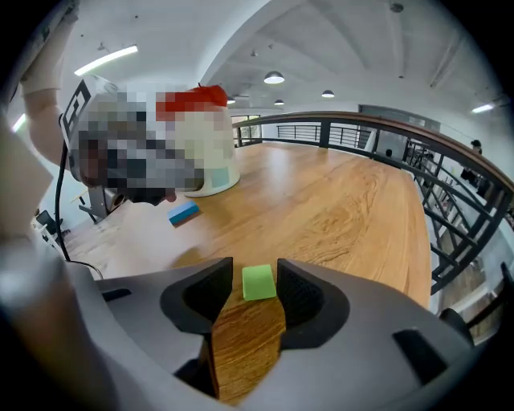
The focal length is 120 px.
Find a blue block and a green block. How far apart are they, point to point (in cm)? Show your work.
Blue block: at (184, 213), depth: about 22.1 cm
Green block: at (259, 283), depth: about 10.9 cm
Offset in the image plane: about 15.5 cm
Depth offset = 22.1 - 10.9 = 11.2 cm
Distance = sqrt(offset in the image plane^2 + depth offset^2) = sqrt(15.5^2 + 11.2^2) = 19.1 cm
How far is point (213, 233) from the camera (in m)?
0.19
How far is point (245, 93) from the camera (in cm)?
475.3
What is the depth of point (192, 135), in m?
0.21
